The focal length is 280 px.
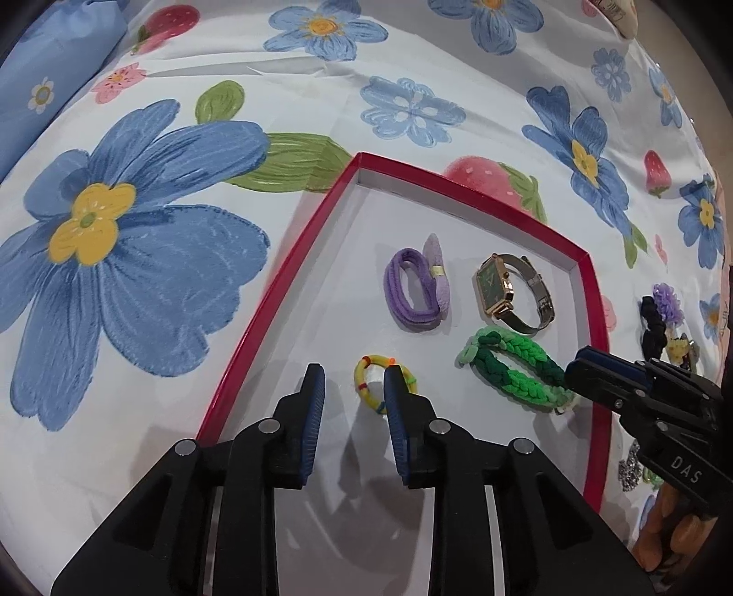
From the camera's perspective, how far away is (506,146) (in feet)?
0.80

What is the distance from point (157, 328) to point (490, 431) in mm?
183

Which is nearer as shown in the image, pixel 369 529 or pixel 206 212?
pixel 369 529

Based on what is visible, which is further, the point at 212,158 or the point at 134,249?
the point at 212,158

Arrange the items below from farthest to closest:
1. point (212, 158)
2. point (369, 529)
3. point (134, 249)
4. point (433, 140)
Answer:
point (433, 140) > point (212, 158) > point (134, 249) > point (369, 529)

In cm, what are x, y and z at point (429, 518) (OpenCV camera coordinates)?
(3.8, 10.7, 10.6)

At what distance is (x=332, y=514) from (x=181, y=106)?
1.085 feet

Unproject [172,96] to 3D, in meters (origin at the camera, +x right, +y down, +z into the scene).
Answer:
(-0.183, -0.208, 0.185)

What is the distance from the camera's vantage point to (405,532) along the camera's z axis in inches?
4.00

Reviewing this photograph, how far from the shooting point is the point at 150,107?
0.575 feet

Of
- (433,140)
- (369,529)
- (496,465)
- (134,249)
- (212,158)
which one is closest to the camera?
(496,465)

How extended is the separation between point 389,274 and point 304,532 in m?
0.14

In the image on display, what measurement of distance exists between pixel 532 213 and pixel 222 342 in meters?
0.27

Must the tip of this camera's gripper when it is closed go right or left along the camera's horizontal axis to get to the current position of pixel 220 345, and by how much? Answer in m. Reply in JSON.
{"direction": "left", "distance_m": 0.064}

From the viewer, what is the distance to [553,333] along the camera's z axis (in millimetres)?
167

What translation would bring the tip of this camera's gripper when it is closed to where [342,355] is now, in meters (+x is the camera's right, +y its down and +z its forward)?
(-0.005, -0.008, 0.009)

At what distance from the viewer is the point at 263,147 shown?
0.18 meters

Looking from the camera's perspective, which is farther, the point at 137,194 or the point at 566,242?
the point at 566,242

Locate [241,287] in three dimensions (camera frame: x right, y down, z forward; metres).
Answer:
(-0.059, -0.008, 0.140)

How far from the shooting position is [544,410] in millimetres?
137

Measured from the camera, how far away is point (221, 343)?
0.13 m

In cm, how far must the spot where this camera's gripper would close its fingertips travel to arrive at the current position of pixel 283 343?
3.7

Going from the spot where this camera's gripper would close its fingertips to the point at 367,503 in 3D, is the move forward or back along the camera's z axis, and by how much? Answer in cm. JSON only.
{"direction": "back", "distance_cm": 2.4}

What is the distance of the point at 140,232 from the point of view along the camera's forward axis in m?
0.14

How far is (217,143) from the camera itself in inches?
6.90

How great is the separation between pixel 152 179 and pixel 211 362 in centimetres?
14.3

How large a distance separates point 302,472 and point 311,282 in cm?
10.4
